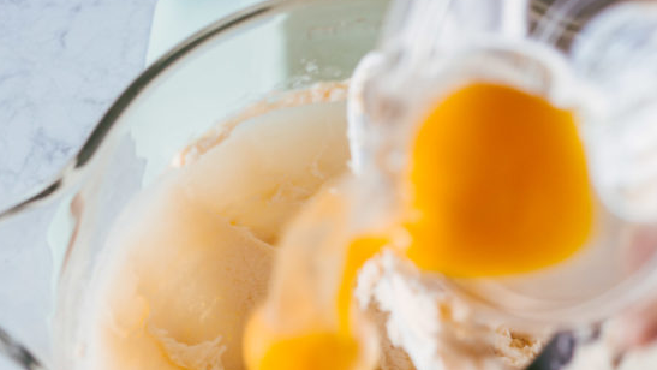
What does the raw egg measure lengthwise, in inches? 3.8 inches
